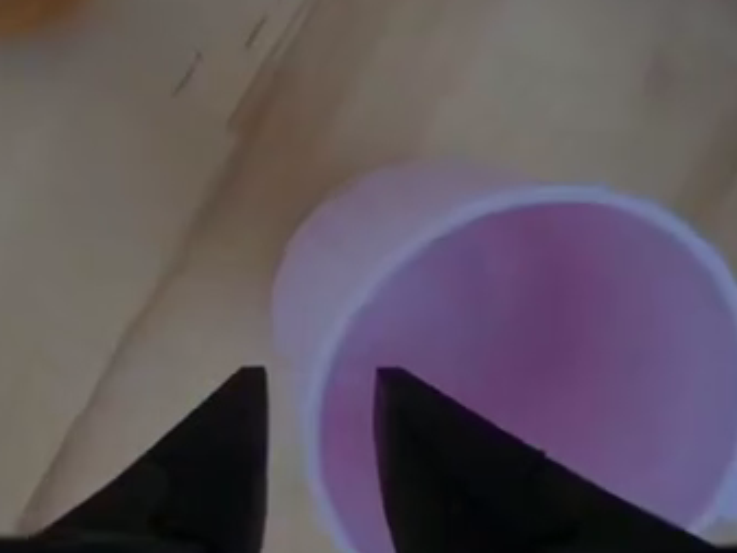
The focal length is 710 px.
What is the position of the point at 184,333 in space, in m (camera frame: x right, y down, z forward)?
(-0.056, 0.017, 0.210)

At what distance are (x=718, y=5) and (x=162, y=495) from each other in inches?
9.03

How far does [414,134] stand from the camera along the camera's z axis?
0.214 m

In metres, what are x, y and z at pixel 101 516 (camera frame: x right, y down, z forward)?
(-0.023, 0.021, 0.059)

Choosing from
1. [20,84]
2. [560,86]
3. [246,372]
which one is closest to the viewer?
[246,372]

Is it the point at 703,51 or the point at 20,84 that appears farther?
the point at 703,51

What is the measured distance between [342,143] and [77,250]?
0.084 meters

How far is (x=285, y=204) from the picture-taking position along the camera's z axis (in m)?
0.209

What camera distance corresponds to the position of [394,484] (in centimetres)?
9.5

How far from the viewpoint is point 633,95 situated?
0.228 metres

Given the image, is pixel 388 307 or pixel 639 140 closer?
pixel 388 307

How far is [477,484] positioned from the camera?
0.071 m

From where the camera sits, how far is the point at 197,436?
7.7 cm

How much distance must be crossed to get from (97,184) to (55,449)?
0.084 m

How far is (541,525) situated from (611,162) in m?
0.187

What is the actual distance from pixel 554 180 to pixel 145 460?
0.601ft

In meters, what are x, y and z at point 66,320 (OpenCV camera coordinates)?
(-0.090, 0.013, 0.200)

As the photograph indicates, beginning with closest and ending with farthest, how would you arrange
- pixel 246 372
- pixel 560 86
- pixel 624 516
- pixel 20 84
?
1. pixel 624 516
2. pixel 246 372
3. pixel 20 84
4. pixel 560 86

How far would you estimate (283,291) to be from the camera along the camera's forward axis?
0.208m

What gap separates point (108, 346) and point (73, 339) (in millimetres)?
11

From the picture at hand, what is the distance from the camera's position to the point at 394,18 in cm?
20.5

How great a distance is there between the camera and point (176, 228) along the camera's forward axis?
203 mm

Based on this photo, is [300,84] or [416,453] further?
[300,84]
